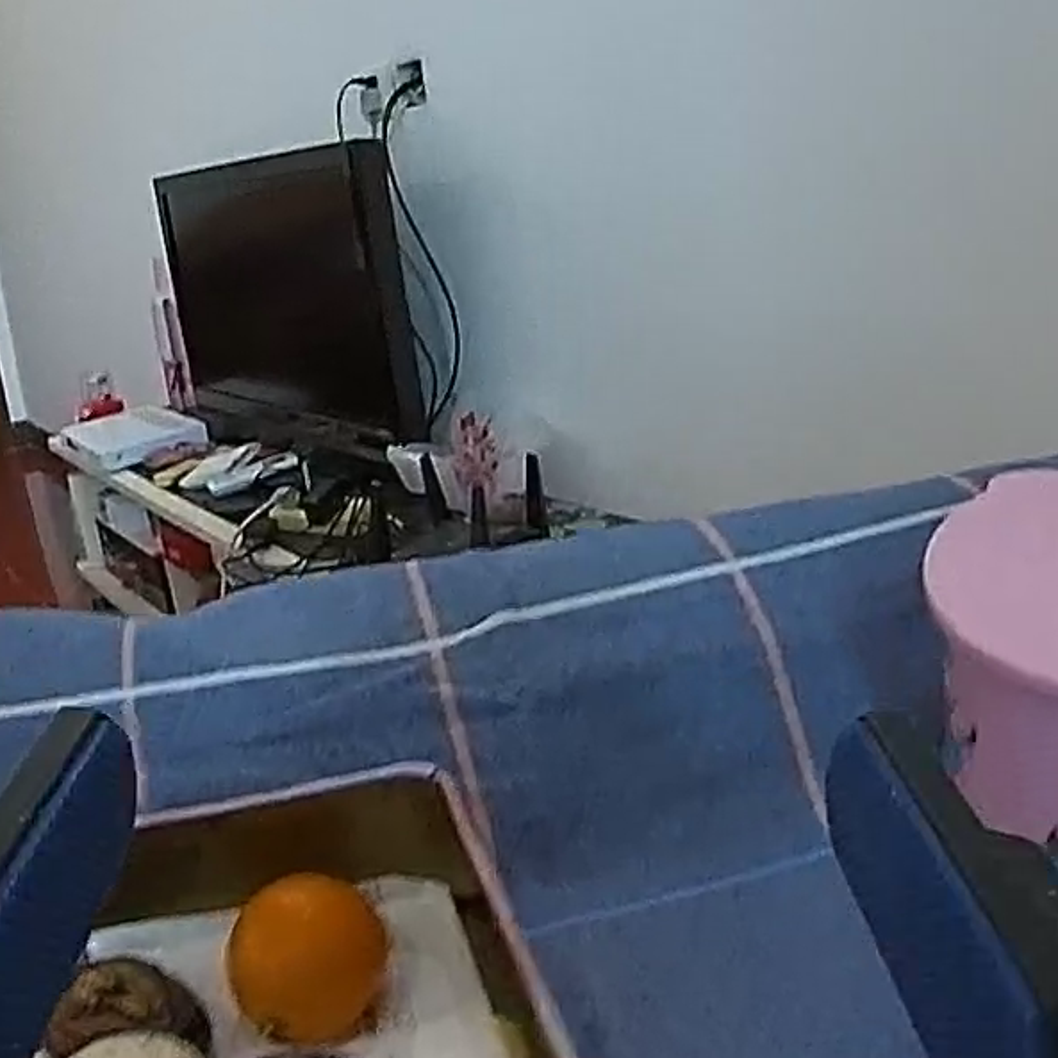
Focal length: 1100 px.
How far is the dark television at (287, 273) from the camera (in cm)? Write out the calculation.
Physical size ≈ 46.6 cm
Opposite edges: (267, 157), (317, 439)
Apparent size = √((317 − 267)² + (439 − 157)²) = 286 px
Depth = focal length × physical size / apparent size = 1100 × 46.6 / 286 = 179.2 cm
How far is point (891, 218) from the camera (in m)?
1.023
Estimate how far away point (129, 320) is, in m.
2.859
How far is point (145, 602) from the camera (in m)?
2.210
